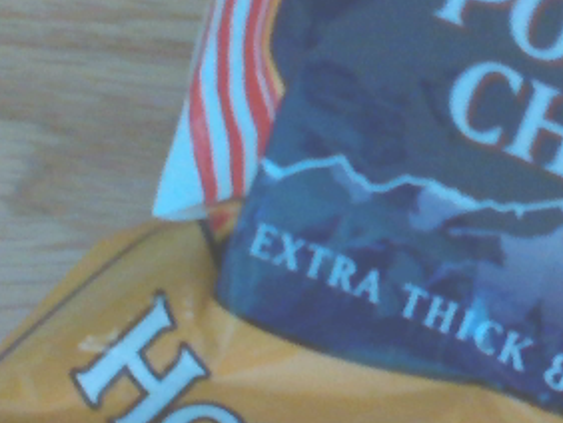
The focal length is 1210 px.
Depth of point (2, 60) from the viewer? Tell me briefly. 20.7cm.
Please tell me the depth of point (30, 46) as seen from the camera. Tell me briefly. Estimated at 20.7cm.
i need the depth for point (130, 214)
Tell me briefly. Roughly 20.2cm from the viewpoint.
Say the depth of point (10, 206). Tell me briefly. Roughly 20.4cm from the viewpoint.
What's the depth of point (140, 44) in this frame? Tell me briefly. Close to 20.4cm.
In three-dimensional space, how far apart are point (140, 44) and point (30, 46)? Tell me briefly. Around 1.9cm, point to point.
